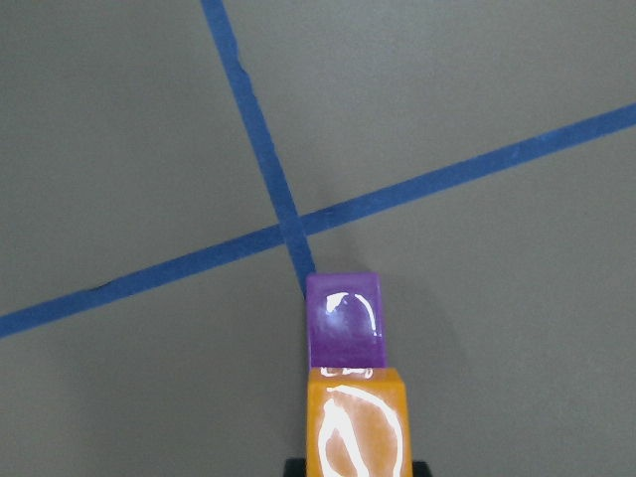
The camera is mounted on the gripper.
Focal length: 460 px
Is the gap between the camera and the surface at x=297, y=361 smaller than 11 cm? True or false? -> False
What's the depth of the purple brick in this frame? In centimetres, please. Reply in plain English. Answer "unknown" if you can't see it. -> I'd estimate 18.9 cm.
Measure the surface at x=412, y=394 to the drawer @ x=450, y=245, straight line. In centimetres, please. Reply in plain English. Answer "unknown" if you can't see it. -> unknown
